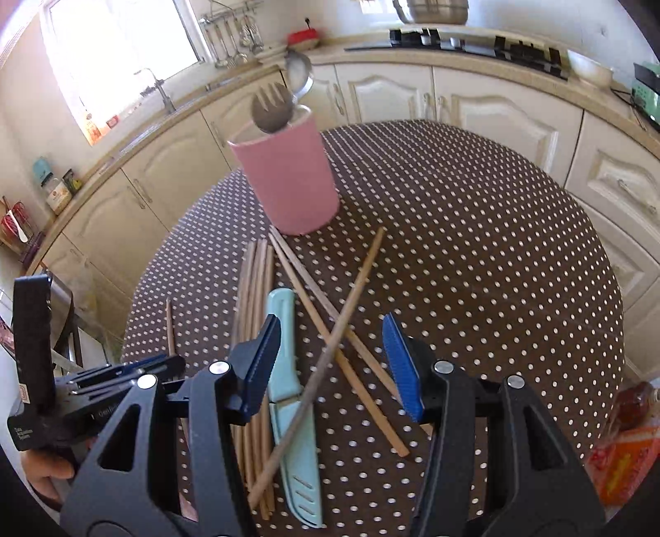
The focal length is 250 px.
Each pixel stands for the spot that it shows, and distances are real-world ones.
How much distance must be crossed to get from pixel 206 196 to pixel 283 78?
1.017 m

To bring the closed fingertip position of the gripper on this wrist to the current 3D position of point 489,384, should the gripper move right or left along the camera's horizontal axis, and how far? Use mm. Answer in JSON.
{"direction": "right", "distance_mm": 55}

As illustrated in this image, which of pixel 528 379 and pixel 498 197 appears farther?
pixel 498 197

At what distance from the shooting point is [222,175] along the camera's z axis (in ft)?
3.645

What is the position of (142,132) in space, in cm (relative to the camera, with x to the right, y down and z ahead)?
(-114.7, -73.7, 109.1)

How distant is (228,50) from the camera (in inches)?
45.83

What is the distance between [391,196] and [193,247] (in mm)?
248

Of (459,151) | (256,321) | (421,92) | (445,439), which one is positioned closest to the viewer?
(445,439)

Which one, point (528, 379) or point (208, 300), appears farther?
point (208, 300)

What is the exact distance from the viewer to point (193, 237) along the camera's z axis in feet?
1.007

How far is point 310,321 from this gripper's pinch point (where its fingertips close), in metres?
0.068

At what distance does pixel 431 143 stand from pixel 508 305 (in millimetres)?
252

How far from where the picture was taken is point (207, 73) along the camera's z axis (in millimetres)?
1189

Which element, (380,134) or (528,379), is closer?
(528,379)

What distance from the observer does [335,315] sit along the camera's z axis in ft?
0.615

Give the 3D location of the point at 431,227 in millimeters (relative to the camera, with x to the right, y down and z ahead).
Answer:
(93, -25, 222)

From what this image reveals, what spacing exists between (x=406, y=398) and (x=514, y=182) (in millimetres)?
285

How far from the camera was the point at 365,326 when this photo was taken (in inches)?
7.14

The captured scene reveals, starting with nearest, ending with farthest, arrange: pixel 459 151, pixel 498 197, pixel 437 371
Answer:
1. pixel 437 371
2. pixel 498 197
3. pixel 459 151

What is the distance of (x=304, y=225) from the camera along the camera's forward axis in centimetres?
25.3

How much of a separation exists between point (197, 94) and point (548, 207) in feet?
5.819

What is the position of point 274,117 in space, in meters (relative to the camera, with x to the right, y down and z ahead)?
(-0.046, -0.110, 0.179)

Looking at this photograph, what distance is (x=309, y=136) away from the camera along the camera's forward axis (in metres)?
0.196

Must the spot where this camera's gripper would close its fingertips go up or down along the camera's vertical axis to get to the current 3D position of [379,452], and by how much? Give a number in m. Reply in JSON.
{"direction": "down", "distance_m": 0.088}

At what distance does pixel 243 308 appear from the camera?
0.701ft

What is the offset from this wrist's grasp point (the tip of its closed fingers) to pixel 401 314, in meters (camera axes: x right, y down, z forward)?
(0.051, 0.008, 0.051)

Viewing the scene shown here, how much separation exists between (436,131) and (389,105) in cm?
50.0
